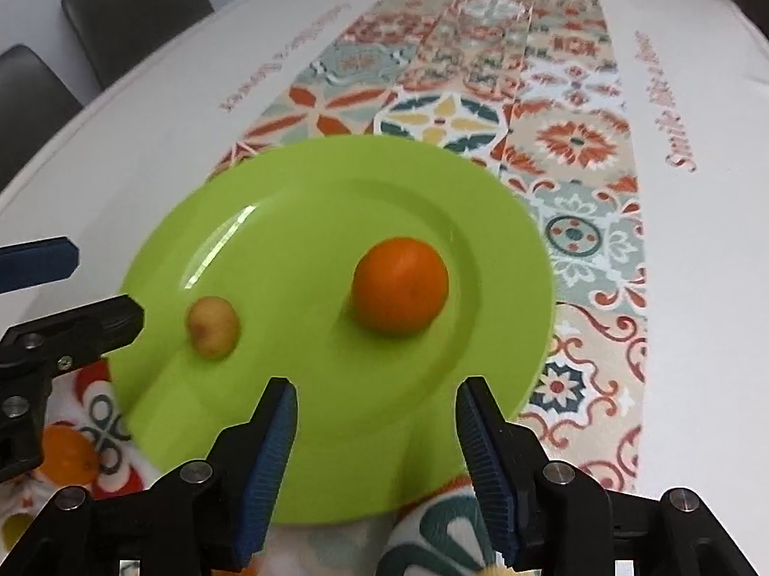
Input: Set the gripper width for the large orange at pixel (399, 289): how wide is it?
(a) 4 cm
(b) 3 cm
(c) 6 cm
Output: (a) 4 cm
